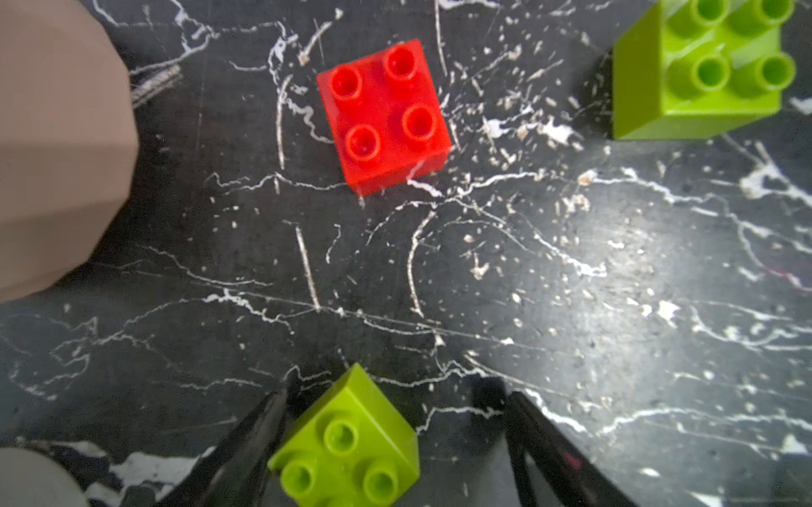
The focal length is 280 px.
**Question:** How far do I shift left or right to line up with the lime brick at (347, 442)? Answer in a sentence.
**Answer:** The lateral shift required before the jaws line up with the lime brick at (347, 442) is 1.4 centimetres left.

